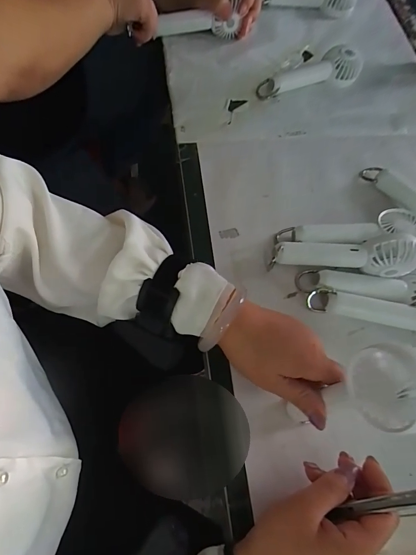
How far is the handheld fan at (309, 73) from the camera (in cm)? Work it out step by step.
Edge pixels: (259, 99), (359, 53)
Actual size ~ 16.0 cm
Size in the image = sqrt((359 - 259)**2 + (99 - 53)**2) = 110 px
Focal length ~ 330 px
Distance = focal length * actual size / size in the image = 330 * 16.0 / 110 = 48.0 cm
